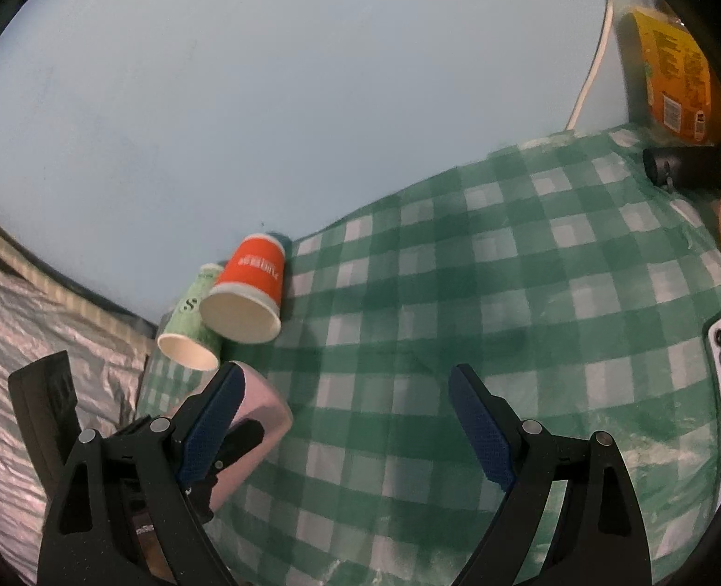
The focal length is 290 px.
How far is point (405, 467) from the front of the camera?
0.538 ft

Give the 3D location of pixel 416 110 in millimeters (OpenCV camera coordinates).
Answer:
(52, -164, 218)

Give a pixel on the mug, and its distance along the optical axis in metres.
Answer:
[266, 398], 0.172 metres

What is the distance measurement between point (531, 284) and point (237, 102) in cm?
29.1

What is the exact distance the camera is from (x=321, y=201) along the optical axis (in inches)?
12.41

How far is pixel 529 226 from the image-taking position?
198 mm

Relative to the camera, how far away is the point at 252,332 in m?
0.296

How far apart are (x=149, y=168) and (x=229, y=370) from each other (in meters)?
0.310

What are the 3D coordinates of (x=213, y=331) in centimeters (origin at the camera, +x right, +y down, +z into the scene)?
(-17.6, 4.7, 31.0)

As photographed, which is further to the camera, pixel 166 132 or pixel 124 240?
pixel 124 240

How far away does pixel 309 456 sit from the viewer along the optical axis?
0.668 ft

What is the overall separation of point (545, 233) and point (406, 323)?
134 mm

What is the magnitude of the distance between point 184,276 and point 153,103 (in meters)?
0.322

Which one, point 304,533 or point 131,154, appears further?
point 131,154

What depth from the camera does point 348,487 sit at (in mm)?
174

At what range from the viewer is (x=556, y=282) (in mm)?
167

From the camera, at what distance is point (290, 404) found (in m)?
0.240

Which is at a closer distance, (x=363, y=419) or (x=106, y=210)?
(x=363, y=419)
